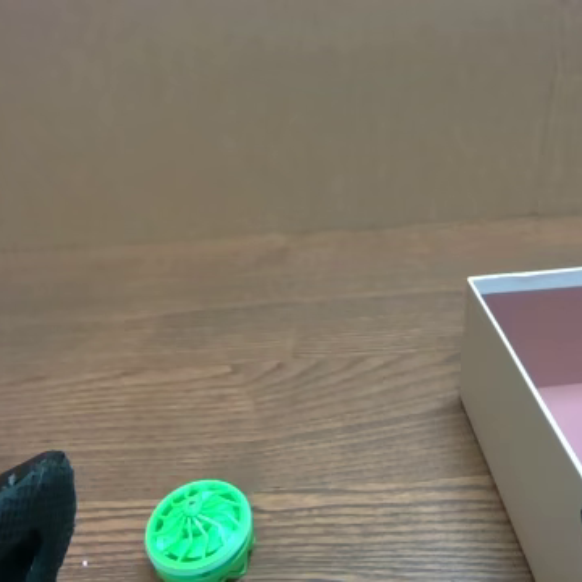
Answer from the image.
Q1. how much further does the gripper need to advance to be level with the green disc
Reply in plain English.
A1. Close to 10.6 cm.

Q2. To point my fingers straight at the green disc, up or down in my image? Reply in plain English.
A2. Down from the camera's view.

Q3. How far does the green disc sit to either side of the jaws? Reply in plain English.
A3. About 6.3 cm to the left, I think.

